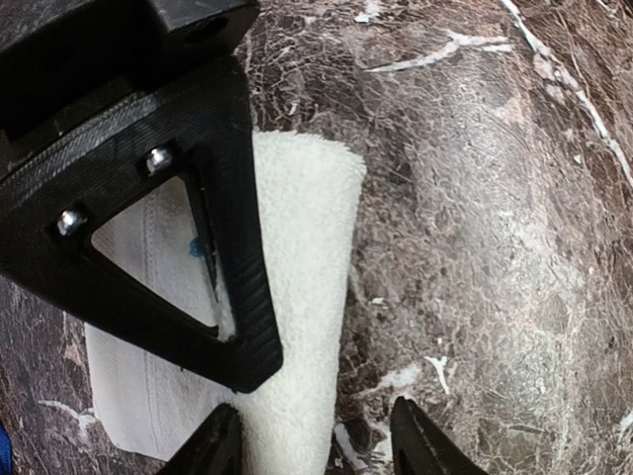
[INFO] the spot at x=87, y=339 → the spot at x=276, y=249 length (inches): 5.0
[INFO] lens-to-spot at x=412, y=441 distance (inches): 3.0
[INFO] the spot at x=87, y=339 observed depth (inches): 5.6
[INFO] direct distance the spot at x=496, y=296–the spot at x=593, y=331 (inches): 2.1
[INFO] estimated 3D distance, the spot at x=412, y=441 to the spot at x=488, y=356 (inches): 2.2
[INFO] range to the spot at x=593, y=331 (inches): 4.1
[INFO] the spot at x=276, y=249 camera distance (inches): 3.6
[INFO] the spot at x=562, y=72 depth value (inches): 4.5
